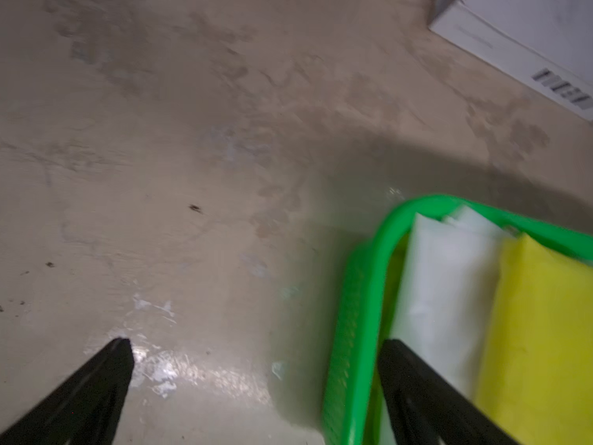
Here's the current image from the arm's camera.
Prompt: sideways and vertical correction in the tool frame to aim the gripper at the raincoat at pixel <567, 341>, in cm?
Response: right by 20.1, down by 6.6

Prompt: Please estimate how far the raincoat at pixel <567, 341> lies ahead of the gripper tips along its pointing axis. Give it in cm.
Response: 5.4

